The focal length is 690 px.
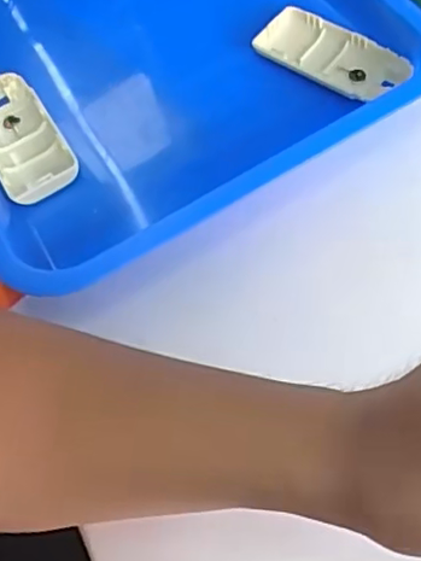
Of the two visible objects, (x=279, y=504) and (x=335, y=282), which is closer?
(x=279, y=504)

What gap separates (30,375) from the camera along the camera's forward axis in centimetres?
30.3

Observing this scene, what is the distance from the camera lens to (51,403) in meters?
0.295

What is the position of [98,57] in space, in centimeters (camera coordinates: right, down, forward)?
(-13.8, -27.5, 83.5)

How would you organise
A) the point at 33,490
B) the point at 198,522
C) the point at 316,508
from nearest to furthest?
the point at 316,508, the point at 33,490, the point at 198,522

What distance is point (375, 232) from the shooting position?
1.350 feet

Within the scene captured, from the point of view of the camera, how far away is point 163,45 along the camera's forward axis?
77.3 centimetres

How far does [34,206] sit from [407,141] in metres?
0.230

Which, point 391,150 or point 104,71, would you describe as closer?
point 391,150

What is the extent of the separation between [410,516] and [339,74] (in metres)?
0.316

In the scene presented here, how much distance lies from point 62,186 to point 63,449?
0.636ft

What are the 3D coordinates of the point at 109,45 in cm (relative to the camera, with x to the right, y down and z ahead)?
(-12.1, -28.2, 80.9)

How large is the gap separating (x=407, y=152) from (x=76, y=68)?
58.2 cm

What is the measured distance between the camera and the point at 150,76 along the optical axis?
2.721ft

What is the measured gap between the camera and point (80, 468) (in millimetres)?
288

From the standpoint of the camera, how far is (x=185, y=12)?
2.324 ft

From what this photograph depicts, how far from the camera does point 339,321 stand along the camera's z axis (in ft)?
1.455

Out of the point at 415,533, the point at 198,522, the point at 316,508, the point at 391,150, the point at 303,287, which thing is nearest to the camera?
the point at 415,533

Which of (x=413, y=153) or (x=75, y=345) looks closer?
(x=75, y=345)

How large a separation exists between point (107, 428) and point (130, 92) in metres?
0.651

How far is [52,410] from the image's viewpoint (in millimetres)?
294

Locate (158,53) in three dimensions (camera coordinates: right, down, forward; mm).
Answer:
(-61, -266, 789)
